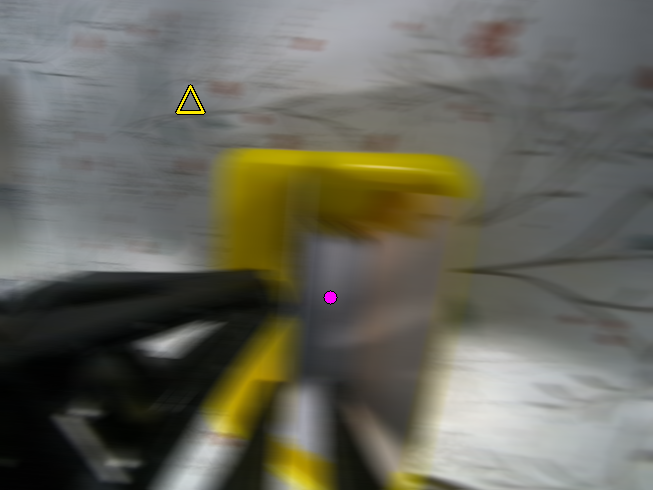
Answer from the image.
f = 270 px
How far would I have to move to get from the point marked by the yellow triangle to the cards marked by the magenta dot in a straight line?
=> 16.2 cm
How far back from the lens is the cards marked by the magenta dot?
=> 9.7 cm
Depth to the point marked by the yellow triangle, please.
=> 17.5 cm
